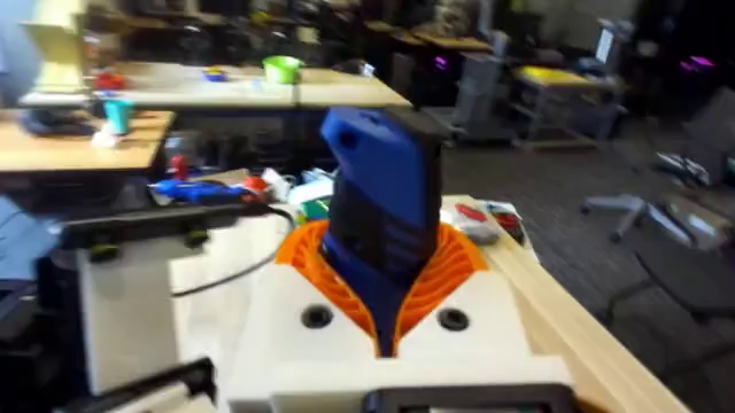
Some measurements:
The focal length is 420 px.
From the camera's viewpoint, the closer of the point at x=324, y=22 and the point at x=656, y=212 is the point at x=656, y=212.
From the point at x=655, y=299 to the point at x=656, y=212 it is 0.83 m.
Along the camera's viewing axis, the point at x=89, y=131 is 1.59 m out.
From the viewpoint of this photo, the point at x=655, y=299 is 2.26 m away.
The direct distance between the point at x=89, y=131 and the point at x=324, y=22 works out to 3.41 m.
